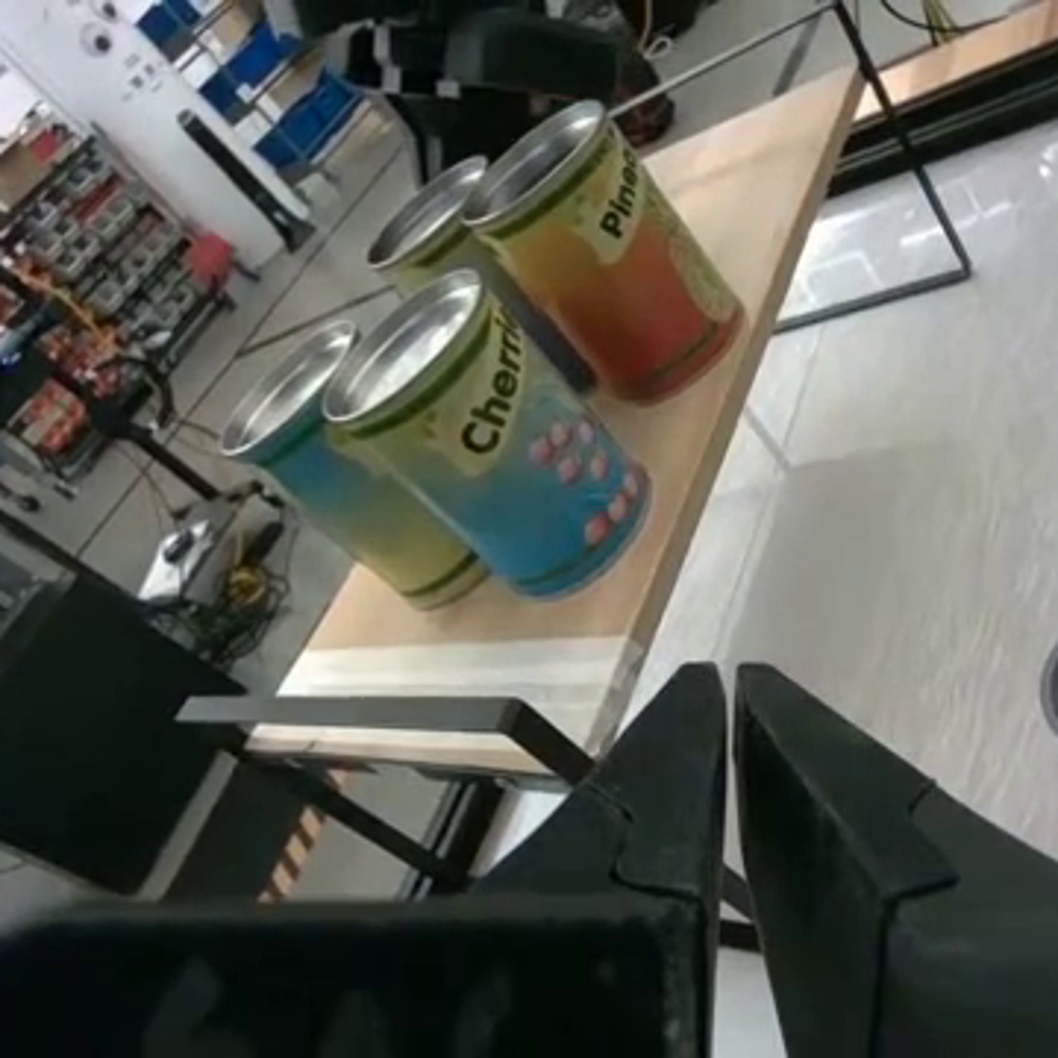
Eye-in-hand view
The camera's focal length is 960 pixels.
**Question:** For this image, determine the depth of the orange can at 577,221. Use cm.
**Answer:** 33.2

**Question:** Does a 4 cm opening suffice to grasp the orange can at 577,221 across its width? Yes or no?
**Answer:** no

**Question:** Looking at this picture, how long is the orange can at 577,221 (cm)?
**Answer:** 10.9

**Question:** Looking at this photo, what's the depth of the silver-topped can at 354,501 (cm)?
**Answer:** 34.9

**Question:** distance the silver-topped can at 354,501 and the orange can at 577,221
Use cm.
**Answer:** 12.9

